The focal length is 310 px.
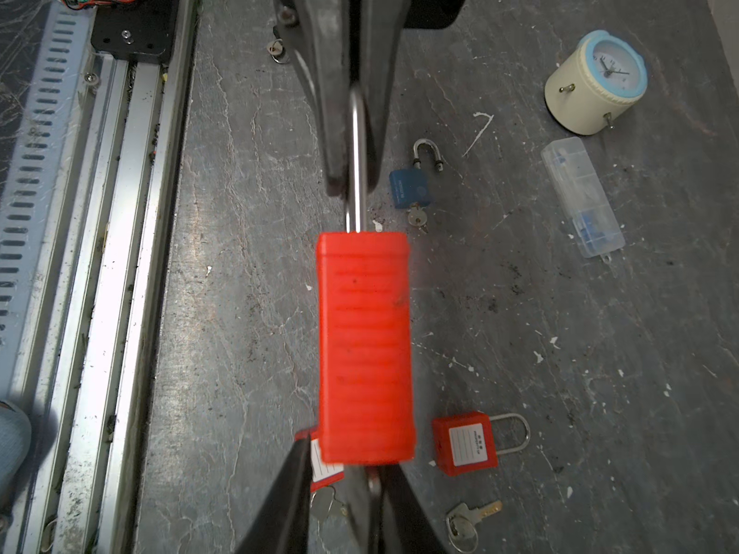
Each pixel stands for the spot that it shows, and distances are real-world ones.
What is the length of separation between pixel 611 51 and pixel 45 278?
0.59 m

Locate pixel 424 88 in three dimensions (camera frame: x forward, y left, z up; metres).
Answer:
(0.365, -0.060, 0.203)

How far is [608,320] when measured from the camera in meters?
0.35

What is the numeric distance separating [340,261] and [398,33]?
59 mm

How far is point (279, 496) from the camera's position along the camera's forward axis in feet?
0.22

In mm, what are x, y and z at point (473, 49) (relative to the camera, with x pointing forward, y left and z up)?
(393, -124, 260)

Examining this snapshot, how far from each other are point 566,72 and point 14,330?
576 millimetres

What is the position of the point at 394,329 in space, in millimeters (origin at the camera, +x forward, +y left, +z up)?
(69, -5, -11)

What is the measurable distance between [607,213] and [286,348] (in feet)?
1.18

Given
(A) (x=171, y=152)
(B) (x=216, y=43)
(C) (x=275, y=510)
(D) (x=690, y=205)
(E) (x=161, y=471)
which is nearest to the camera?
(C) (x=275, y=510)

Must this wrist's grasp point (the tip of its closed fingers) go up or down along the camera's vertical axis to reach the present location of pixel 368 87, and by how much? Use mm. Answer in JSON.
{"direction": "up", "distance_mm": 96}

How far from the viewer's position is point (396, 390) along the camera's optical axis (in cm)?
6.8

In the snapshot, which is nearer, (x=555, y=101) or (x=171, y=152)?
(x=171, y=152)

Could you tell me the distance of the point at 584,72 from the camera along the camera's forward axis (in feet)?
1.14

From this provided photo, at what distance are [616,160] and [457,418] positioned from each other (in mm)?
349

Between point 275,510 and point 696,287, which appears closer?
point 275,510

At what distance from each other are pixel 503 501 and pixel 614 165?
1.218 feet

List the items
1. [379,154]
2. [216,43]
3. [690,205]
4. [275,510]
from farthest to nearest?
[690,205] → [216,43] → [379,154] → [275,510]

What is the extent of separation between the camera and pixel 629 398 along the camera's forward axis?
0.34 meters

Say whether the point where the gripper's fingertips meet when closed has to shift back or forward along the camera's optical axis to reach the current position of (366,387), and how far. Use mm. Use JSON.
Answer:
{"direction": "back", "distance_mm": 27}

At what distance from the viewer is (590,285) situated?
355mm

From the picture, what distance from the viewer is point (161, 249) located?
266 millimetres

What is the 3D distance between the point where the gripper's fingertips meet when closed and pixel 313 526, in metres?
0.21

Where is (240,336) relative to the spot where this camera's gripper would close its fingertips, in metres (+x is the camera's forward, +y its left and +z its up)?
(0.170, 0.104, 0.001)

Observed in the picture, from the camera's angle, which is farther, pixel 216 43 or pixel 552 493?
pixel 216 43

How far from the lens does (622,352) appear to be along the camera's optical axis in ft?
1.14

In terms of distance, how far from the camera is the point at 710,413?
35.3 centimetres
